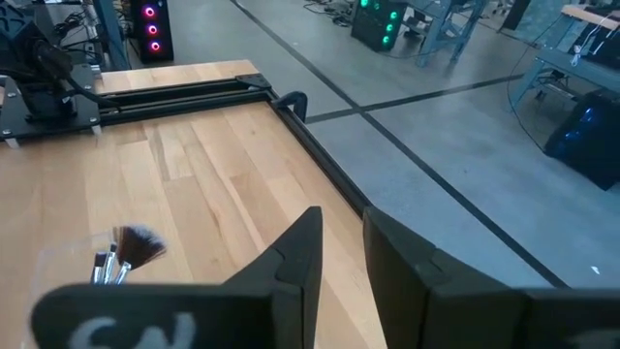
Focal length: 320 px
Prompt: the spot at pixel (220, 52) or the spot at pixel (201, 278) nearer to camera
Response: the spot at pixel (201, 278)

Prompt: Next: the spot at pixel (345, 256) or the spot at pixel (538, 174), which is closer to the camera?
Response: the spot at pixel (345, 256)

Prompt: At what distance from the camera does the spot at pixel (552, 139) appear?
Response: roughly 2.54 m

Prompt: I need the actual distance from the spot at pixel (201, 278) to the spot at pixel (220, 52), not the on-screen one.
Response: roughly 2.92 m

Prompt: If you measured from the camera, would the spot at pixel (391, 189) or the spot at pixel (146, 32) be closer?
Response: the spot at pixel (391, 189)

